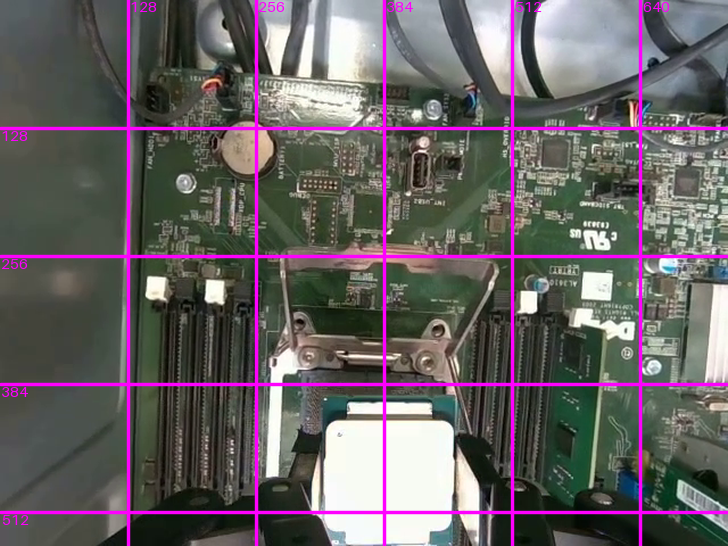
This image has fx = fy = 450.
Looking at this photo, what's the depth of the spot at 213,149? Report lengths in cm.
roughly 16.8 cm

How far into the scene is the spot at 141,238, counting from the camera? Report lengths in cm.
roughly 17.5 cm

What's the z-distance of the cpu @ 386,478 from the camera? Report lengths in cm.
roughly 14.8 cm

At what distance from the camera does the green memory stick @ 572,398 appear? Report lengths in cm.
roughly 17.0 cm

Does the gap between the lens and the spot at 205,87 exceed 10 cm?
yep

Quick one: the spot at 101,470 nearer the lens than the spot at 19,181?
nope

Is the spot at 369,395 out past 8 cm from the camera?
yep

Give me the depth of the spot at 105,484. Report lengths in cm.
roughly 16.3 cm

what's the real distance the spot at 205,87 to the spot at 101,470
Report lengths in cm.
roughly 14.0 cm

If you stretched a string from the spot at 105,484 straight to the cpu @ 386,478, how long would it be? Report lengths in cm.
roughly 10.3 cm

